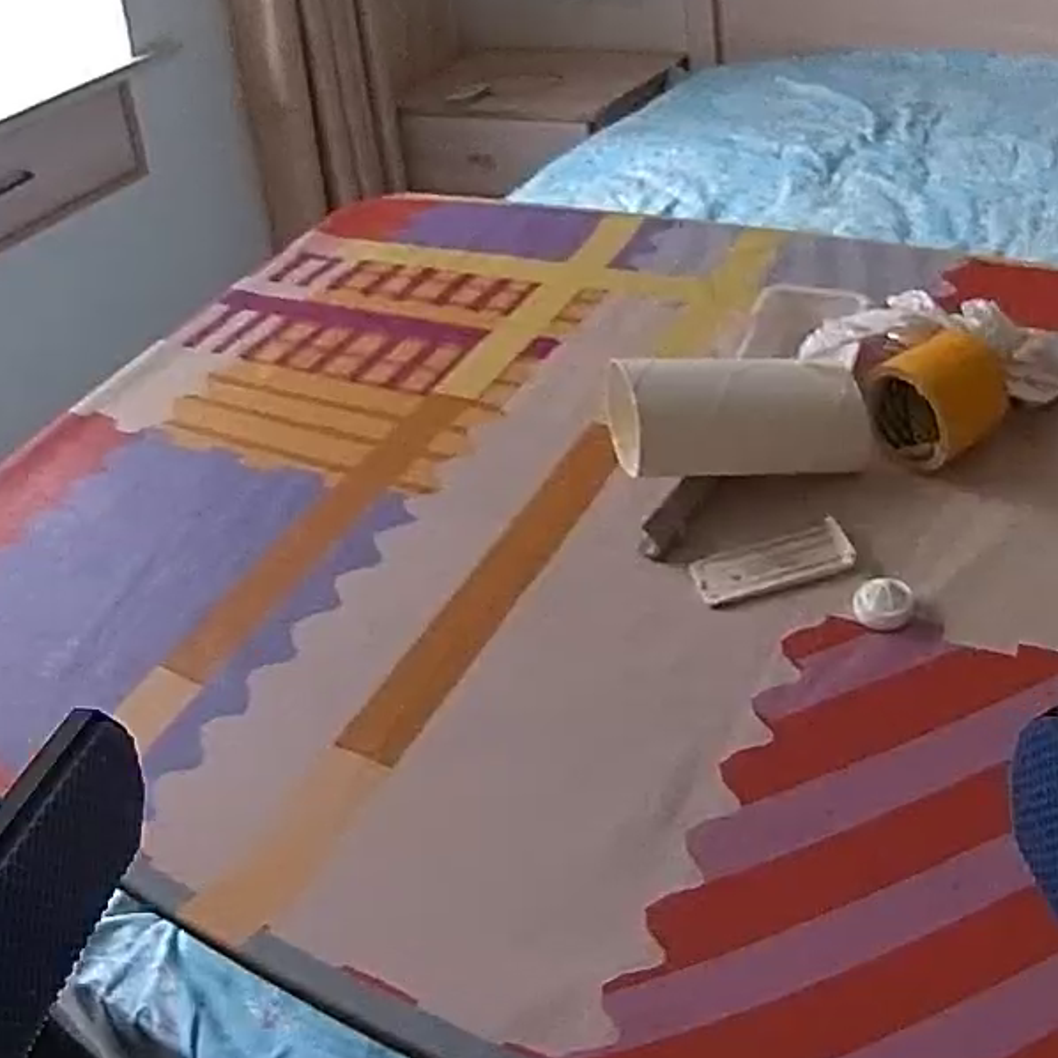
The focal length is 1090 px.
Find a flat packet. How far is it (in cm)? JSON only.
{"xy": [772, 559], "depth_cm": 39.6}
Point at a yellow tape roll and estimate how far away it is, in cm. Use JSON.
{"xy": [931, 391], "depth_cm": 40.4}
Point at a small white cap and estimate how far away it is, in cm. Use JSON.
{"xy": [887, 604], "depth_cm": 36.3}
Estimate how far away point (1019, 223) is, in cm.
125.4
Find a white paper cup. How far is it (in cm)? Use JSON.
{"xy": [736, 418], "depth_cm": 41.2}
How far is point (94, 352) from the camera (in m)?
1.73
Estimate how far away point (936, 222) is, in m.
1.27
